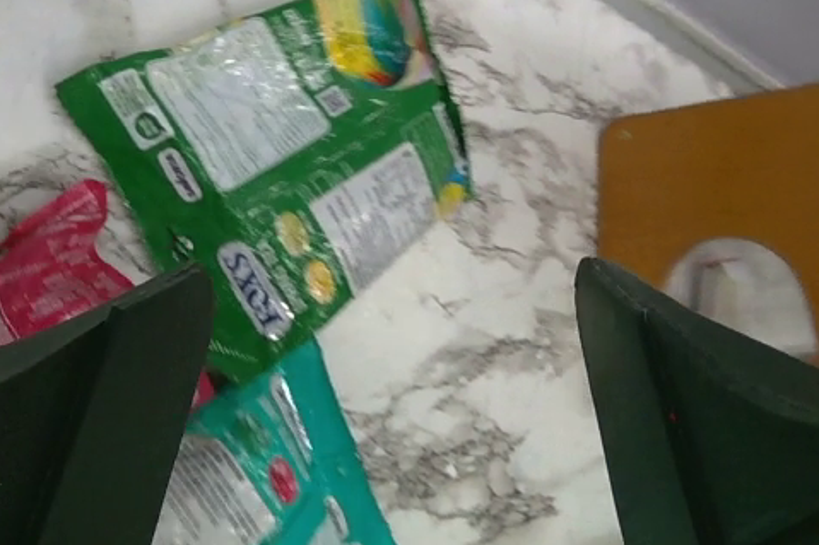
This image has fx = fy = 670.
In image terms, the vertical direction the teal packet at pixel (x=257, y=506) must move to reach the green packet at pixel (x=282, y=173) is up.
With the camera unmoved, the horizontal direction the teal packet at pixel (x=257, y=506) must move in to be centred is right.
